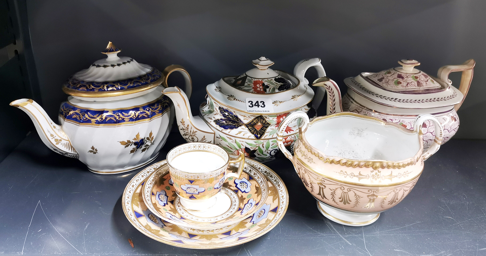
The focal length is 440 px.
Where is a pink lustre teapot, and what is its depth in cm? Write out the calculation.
Location: (410, 96)
Opposite edges: (344, 95), (465, 97)
Size in pixels = √((465 - 344)² + (97 - 95)²) = 121 px
Actual size ≈ 16.7 cm
Distance = focal length × actual size / size in pixels = 440 × 16.7 / 121 = 60.7 cm
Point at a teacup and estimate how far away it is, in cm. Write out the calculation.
Location: (200, 173)
Opposite edges: (177, 194), (225, 150)
Size in pixels = √((225 - 177)² + (194 - 150)²) = 65 px
Actual size ≈ 8.3 cm
Distance = focal length × actual size / size in pixels = 440 × 8.3 / 65 = 56.2 cm
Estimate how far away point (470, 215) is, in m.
0.572
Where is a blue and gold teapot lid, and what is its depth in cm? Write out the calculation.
Location: (113, 76)
Opposite edges: (62, 85), (160, 72)
Size in pixels = √((160 - 62)² + (85 - 72)²) = 99 px
Actual size ≈ 13.5 cm
Distance = focal length × actual size / size in pixels = 440 × 13.5 / 99 = 60.0 cm
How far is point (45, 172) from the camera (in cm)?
64.5
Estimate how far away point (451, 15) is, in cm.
68.3
